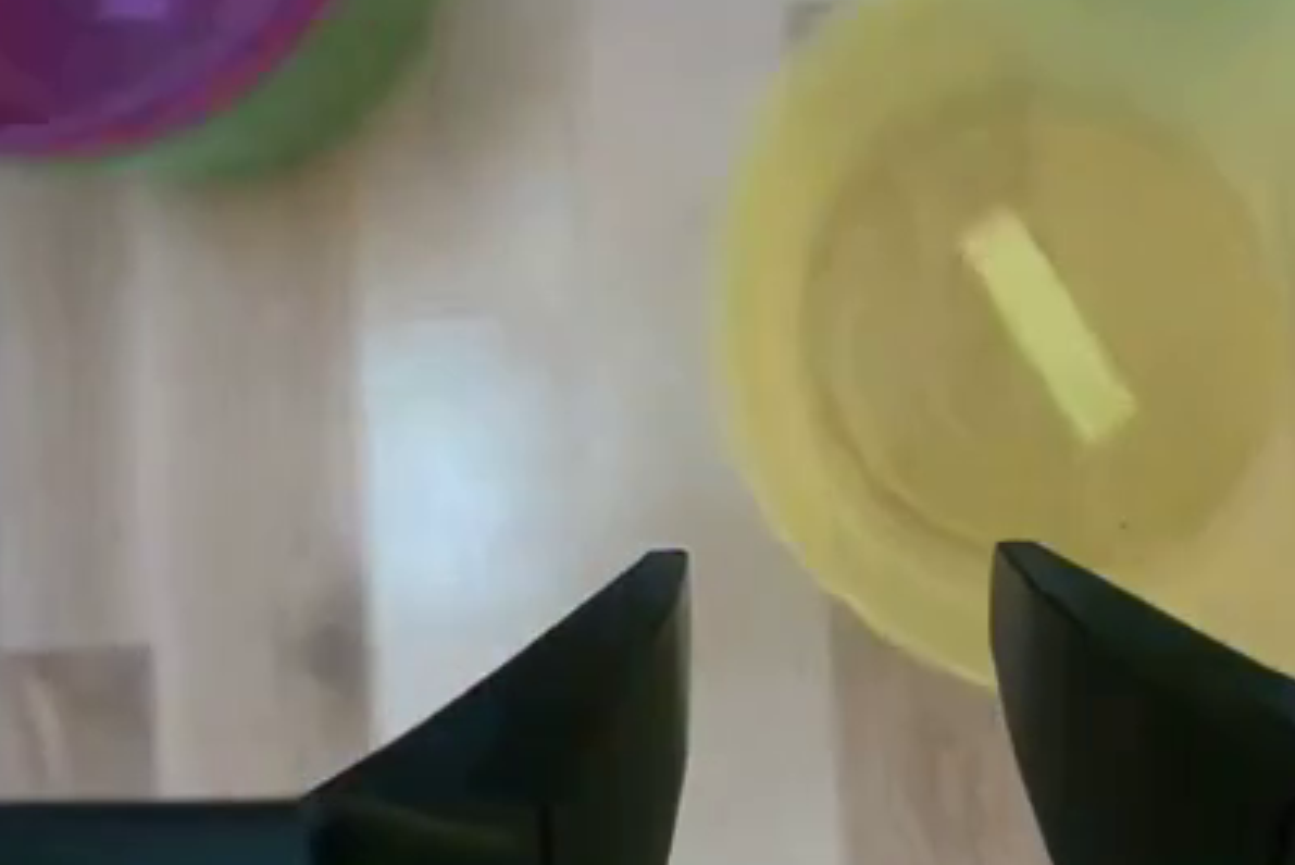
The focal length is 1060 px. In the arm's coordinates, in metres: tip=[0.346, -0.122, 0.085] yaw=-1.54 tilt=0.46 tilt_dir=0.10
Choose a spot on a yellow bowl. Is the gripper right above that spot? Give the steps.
Yellow bowl: pixel (1120, 337)
Going straight down, the gripper lands at: (811, 567)
Gap right in the image ≈ 0.058 m
Gap up in the image ≈ 0.042 m
Image right, in the arm's axes = (cos(yaw), sin(yaw)) = (cos(-1.54), sin(-1.54)) = (0.031, -1.000)
Image up, in the arm's axes = (-sin(yaw), cos(yaw)) = (1.000, 0.031)
Move = gap right * image right + gap up * image up = 0.058 * (0.031, -1.000) + 0.042 * (1.000, 0.031) = (0.044, -0.057) m
Target = tip + move = (0.346, -0.122) + (0.044, -0.057) = (0.390, -0.179) m
Distance to move = sqrt(0.044^2 + (-0.057)^2) = 0.072 m
Lined up (within 0.02 m)? 0.072 >= 0.02, so no
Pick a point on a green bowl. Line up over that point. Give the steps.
Green bowl: pixel (344, 47)
Going straight down, the gripper lands at: (811, 567)
Gap right in the image ≈ -0.084 m
Gap up in the image ≈ 0.095 m
Image right, in the arm's axes = (cos(yaw), sin(yaw)) = (cos(-1.54), sin(-1.54)) = (0.031, -1.000)
Image up, in the arm's axes = (-sin(yaw), cos(yaw)) = (1.000, 0.031)
Move = gap right * image right + gap up * image up = -0.084 * (0.031, -1.000) + 0.095 * (1.000, 0.031) = (0.092, 0.087) m
Target = tip + move = (0.346, -0.122) + (0.092, 0.087) = (0.438, -0.035) m
Distance to move = sqrt(0.092^2 + 0.087^2) = 0.127 m
Already lined up (within 0.02 m)? 0.127 >= 0.02, so no
